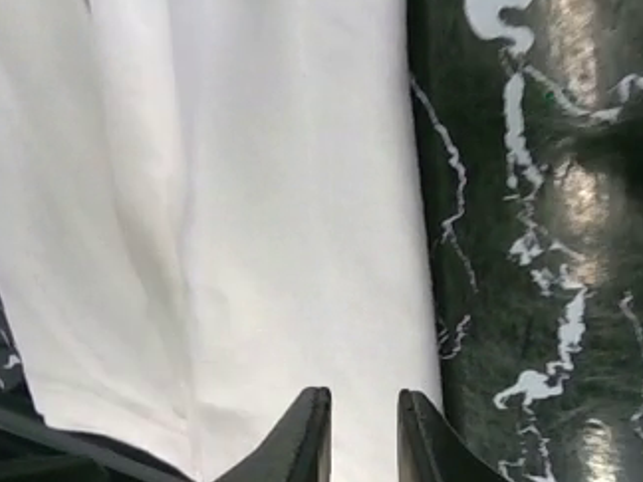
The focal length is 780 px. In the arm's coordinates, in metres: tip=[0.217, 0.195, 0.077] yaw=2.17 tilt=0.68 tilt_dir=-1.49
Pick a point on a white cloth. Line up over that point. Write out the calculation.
White cloth: pixel (179, 151)
Where the gripper would land: (515, 270)
Offset right in the picture ≈ -0.109 m
Offset up in the picture ≈ 0.012 m
Picture right, in the arm's axes = (cos(yaw), sin(yaw)) = (cos(2.17), sin(2.17)) = (-0.564, 0.826)
Picture up, in the arm's axes = (-sin(yaw), cos(yaw)) = (-0.826, -0.564)
Move = offset right × picture right + offset up × picture up = -0.109 × (-0.564, 0.826) + 0.012 × (-0.826, -0.564) = (0.052, -0.097) m
Target = tip + move = (0.217, 0.195) + (0.052, -0.097) = (0.269, 0.098) m
Distance to move = √(0.052² + (-0.097)²) = 0.110 m
Lined up before the move (within 0.02 m)? 0.110 ≥ 0.02, so no
